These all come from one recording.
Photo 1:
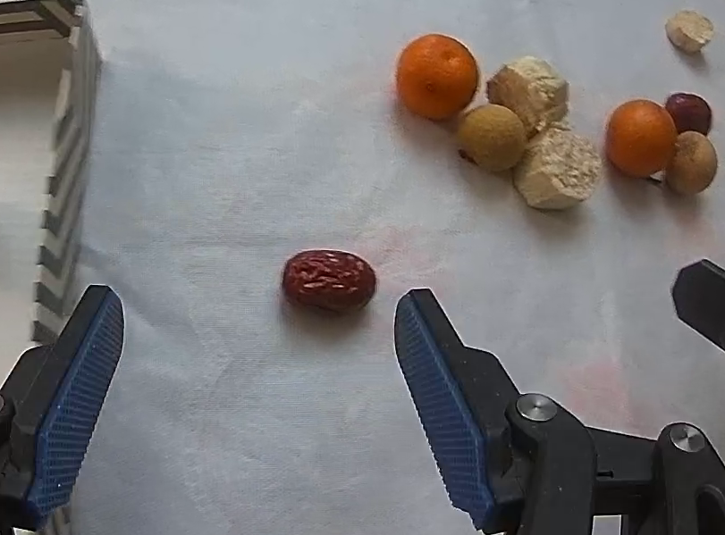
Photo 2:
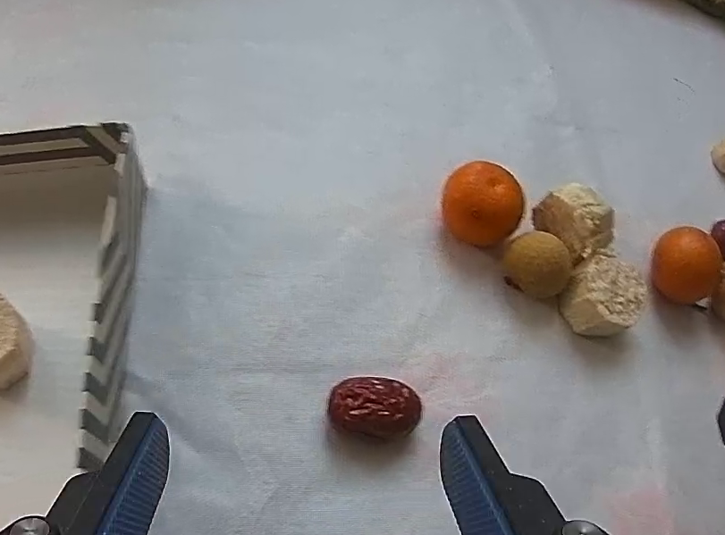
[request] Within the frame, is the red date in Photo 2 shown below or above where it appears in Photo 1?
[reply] below
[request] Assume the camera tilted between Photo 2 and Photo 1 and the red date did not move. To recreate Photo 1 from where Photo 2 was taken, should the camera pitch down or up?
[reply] down
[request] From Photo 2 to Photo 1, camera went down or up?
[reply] down
